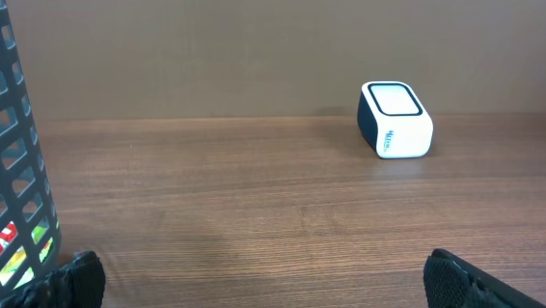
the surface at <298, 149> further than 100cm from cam No
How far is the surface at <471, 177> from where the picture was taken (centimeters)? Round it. 45
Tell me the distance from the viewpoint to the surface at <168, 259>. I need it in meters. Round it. 0.31
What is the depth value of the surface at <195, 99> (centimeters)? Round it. 60
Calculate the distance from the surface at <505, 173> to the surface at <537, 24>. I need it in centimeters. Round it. 32
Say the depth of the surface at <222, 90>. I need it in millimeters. 593
